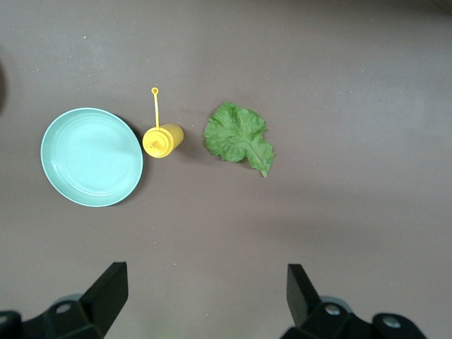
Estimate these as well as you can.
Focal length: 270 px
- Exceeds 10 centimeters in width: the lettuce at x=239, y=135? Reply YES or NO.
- YES
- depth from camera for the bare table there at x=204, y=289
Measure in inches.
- 24.6 inches
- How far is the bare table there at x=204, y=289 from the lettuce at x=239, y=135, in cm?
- 36.2 centimeters
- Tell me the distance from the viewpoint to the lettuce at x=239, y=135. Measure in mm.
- 533 millimeters
